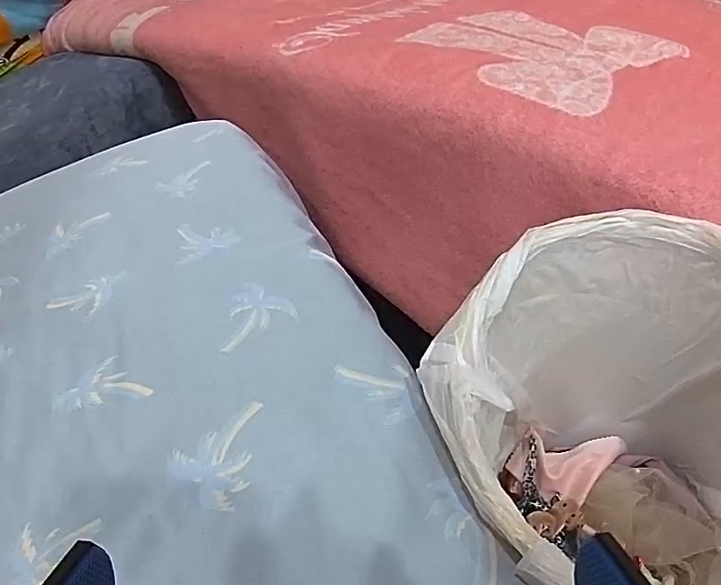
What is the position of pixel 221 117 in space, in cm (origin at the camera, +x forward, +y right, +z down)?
(65.8, -16.4, -21.5)

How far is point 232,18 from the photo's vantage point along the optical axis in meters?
0.630

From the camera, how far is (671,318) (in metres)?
0.342

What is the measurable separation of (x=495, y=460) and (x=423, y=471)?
1.24 inches

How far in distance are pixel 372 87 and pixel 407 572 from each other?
37.8 centimetres

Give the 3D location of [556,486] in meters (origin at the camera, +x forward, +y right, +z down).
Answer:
(0.382, 0.144, 0.138)

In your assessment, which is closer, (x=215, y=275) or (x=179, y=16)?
(x=215, y=275)

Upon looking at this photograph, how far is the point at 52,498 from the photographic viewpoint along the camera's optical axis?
230mm

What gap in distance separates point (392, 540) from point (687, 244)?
0.816 feet

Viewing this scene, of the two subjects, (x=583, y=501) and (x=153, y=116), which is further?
(x=153, y=116)

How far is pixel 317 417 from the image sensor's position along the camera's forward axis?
0.256m

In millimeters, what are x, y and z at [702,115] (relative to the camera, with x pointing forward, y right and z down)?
(388, 273, -152)

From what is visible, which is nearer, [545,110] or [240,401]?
[240,401]

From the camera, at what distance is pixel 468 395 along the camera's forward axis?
237 mm

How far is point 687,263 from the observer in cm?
31.5

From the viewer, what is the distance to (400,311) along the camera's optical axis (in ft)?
1.846

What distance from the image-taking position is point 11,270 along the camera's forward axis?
372 mm

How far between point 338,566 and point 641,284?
0.844 feet

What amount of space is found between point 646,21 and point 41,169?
76.7 centimetres

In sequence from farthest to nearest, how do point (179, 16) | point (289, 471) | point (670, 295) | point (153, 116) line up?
1. point (153, 116)
2. point (179, 16)
3. point (670, 295)
4. point (289, 471)

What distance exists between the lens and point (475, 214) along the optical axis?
0.433m

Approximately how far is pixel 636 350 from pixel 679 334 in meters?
0.035

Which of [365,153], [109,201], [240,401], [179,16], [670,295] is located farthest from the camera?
[179,16]
